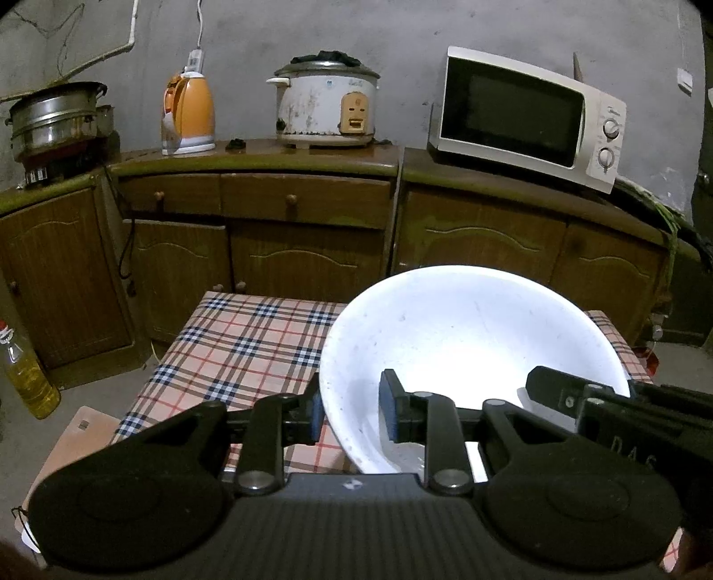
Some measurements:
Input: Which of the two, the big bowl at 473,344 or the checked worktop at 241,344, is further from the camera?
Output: checked worktop
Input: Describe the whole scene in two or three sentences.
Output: A black gripper reaches over a table with a checked cloth, where a large white bowl is tilted up near its jaws. Behind it, brown cabinets run along a bare grey wall, with a microwave, a rice cooker, an orange kettle and a metal pot on top. A bottle of yellow liquid stands on the floor at the left.
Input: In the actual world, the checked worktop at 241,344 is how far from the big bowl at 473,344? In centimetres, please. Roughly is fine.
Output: 41
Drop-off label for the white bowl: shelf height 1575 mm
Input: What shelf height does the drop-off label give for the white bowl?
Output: The label gives a shelf height of 1575 mm.
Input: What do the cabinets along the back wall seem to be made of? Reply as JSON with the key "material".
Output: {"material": "wood"}
